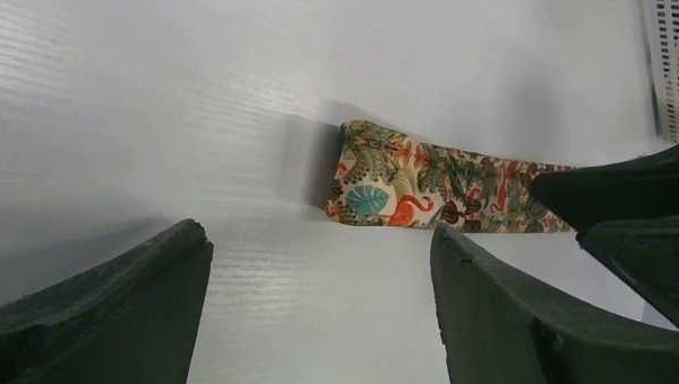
From the point at (130, 51), how far is the point at (427, 10) in centimeters?
15.4 cm
So how far away from us is the point at (559, 47) in this picture in centimeters?
37.2 cm
What's the range from the camera to the point at (625, 259) in centimeters?
20.2 cm
Estimate, in the real 3D scene, the distance from the point at (559, 47) to the point at (591, 62). Give it in centimeters.
8.2 cm
Checking: how far is the point at (267, 88) from my camera right now in centimeters?
17.8 cm
